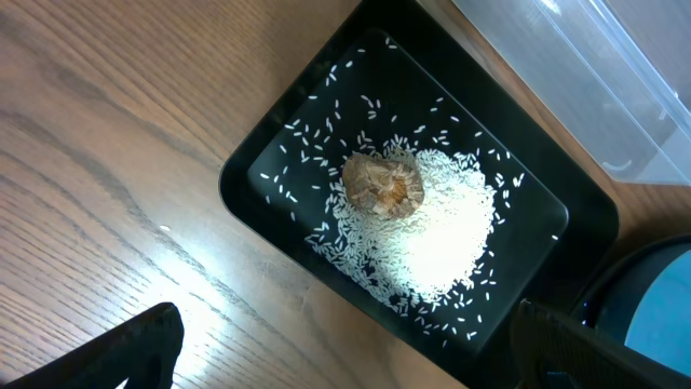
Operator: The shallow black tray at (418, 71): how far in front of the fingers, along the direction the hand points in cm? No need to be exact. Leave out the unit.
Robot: 22
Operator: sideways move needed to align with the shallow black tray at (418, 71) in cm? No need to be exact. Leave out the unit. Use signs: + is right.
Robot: 6
